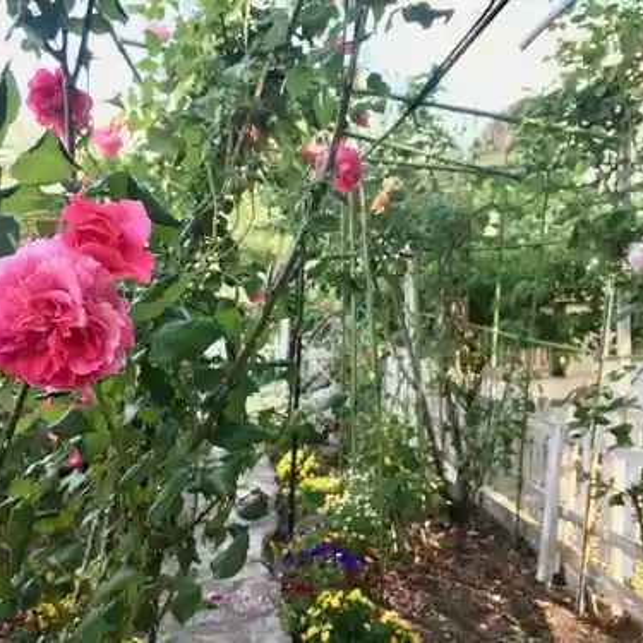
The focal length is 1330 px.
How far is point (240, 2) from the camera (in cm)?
353.4
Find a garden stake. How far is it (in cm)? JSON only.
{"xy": [374, 355], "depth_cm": 518.7}
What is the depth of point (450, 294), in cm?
682.7
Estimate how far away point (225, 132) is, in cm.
332.1
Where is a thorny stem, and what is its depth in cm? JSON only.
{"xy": [297, 247], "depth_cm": 264.8}
